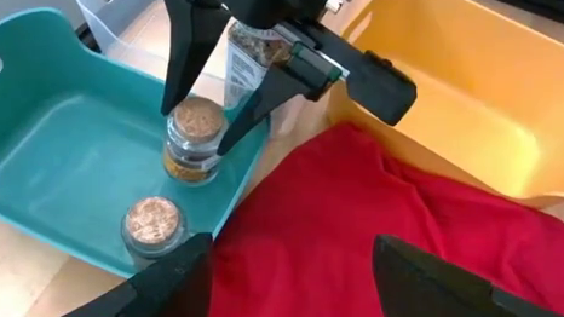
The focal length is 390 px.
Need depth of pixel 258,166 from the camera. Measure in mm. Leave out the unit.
330
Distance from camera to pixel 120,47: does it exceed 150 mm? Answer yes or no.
yes
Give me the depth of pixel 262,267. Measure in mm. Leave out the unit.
260
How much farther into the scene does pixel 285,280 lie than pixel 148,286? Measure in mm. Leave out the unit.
184
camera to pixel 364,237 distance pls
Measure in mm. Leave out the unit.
290
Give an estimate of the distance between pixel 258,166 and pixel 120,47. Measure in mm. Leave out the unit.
149
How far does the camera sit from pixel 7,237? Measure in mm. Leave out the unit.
265
